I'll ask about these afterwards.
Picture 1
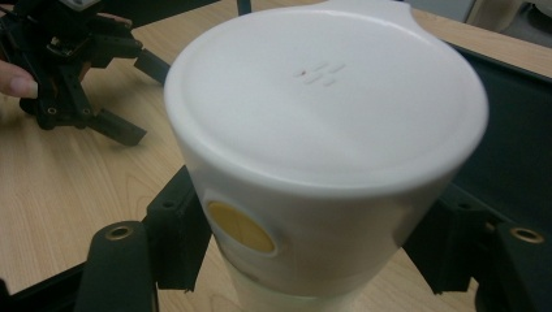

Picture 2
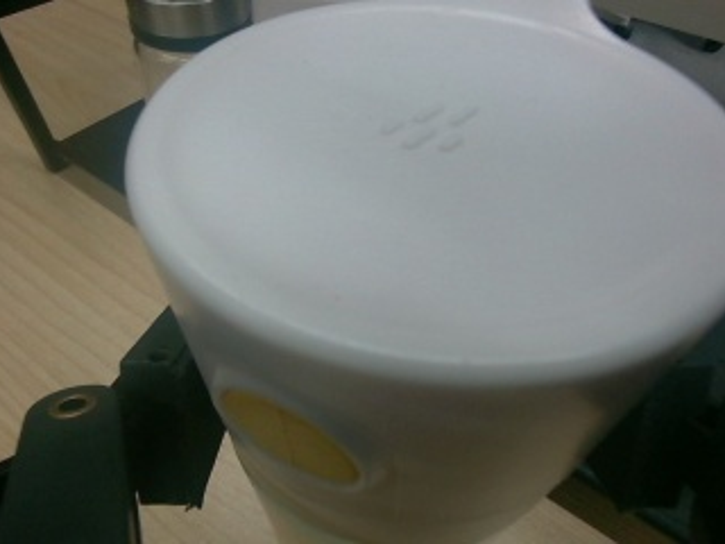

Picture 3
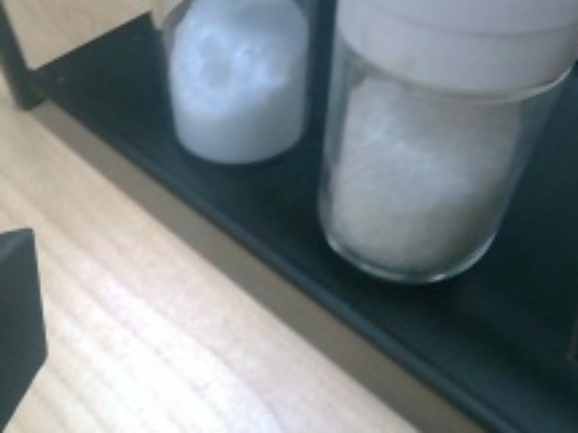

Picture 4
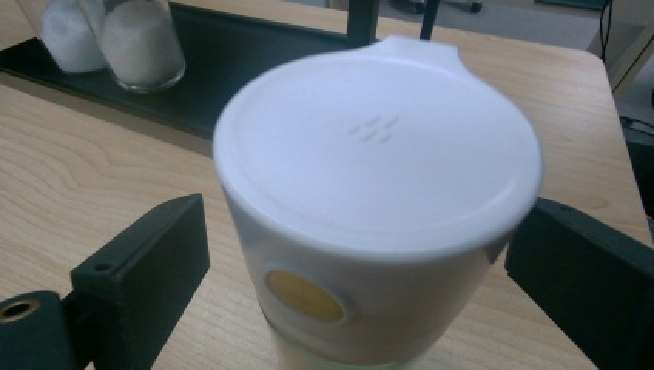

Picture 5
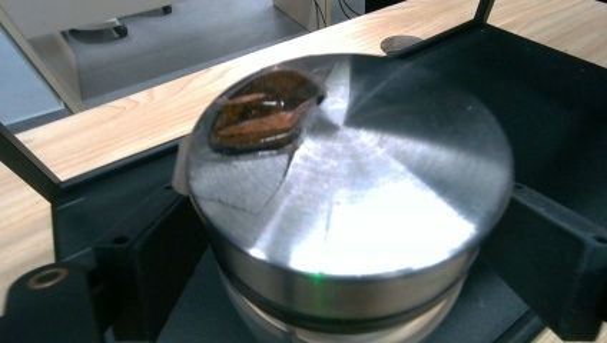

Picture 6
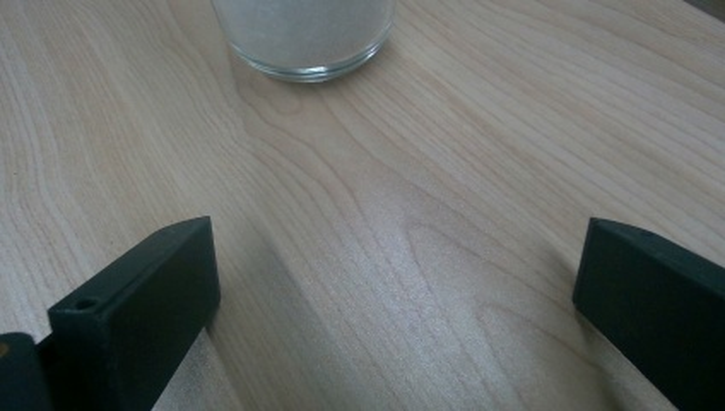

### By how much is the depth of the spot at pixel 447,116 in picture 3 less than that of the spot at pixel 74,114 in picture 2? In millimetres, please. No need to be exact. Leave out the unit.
166

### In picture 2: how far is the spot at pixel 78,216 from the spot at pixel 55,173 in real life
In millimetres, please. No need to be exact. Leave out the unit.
44

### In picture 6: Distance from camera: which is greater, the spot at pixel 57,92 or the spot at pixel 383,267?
spot at pixel 57,92

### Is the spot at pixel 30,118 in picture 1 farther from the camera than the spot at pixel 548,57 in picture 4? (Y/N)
N

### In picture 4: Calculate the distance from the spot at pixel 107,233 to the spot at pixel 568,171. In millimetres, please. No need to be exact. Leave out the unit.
341

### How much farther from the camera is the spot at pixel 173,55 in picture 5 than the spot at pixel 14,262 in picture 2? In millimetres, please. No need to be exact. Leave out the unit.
1336

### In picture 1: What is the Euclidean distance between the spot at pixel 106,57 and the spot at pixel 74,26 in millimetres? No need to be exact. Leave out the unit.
35

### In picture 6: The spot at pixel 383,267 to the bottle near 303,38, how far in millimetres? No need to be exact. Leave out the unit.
63

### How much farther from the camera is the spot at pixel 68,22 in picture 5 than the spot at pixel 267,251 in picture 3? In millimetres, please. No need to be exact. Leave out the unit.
925

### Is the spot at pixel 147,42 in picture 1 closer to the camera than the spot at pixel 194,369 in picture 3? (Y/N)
N

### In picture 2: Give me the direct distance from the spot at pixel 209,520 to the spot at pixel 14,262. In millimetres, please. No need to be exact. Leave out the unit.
150

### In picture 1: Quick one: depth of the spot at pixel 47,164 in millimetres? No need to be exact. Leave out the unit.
193

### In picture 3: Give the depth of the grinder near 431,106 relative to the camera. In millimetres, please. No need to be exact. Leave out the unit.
142

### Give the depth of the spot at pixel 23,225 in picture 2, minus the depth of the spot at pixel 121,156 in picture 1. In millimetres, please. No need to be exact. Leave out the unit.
35

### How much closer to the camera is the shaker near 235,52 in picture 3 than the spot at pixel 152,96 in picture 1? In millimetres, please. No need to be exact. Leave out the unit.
71

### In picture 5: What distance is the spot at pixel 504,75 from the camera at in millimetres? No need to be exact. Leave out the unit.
233

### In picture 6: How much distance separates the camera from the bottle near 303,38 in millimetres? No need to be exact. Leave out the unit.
97

